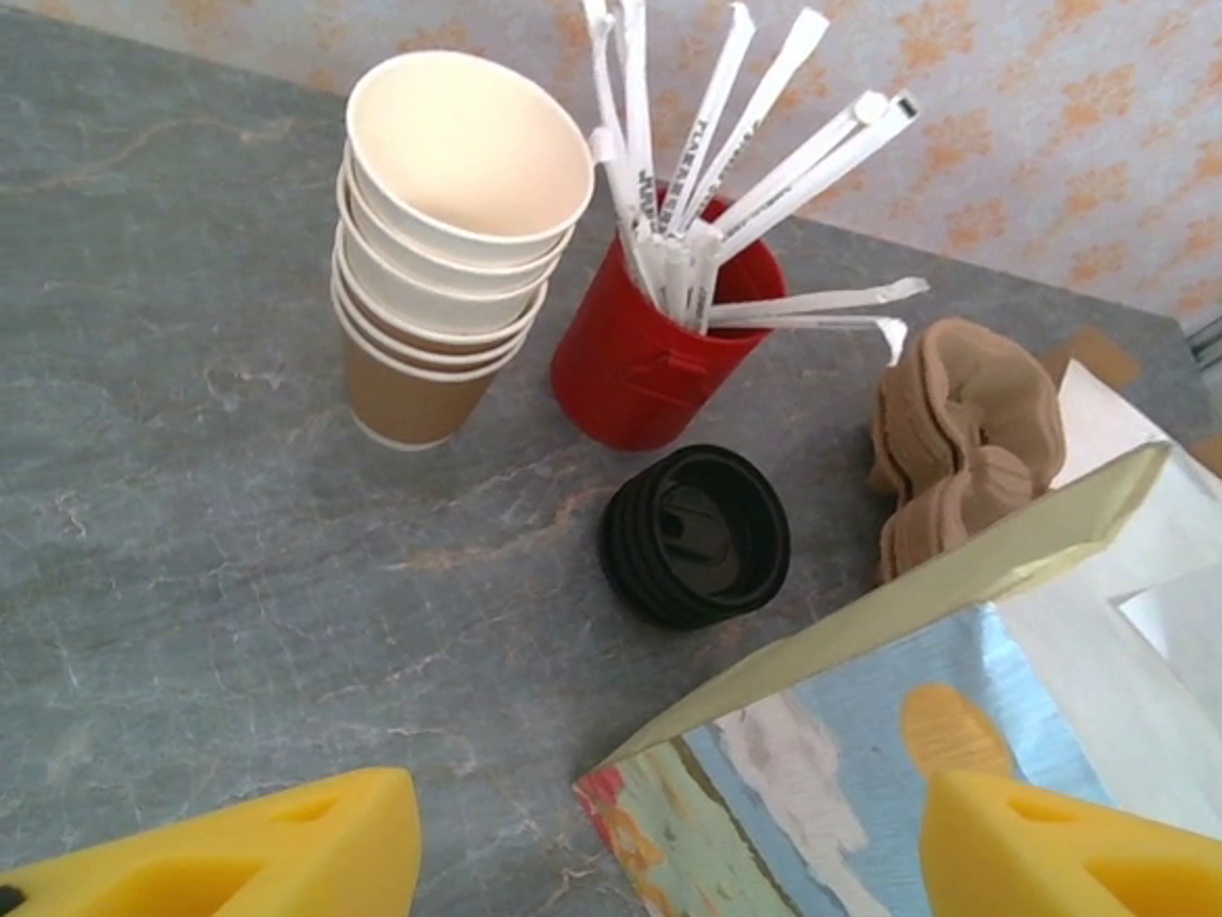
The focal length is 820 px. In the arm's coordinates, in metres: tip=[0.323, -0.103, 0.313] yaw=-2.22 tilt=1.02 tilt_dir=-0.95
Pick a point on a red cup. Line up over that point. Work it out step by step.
Red cup: at (633, 374)
Where the gripper would land: (359, 904)
Gap right in the image: about 0.084 m
Gap up in the image: about 0.241 m
Image right, in the arm's axes = (cos(yaw), sin(yaw)) = (cos(-2.22), sin(-2.22)) = (-0.605, -0.797)
Image up, in the arm's axes = (-sin(yaw), cos(yaw)) = (0.797, -0.605)
Move = gap right * image right + gap up * image up = 0.084 * (-0.605, -0.797) + 0.241 * (0.797, -0.605) = (0.141, -0.213) m
Target = tip + move = (0.323, -0.103) + (0.141, -0.213) = (0.464, -0.316) m
Length of the move = sqrt(0.141^2 + (-0.213)^2) = 0.255 m
Already lined up (within 0.02 m)? 0.255 >= 0.02, so no
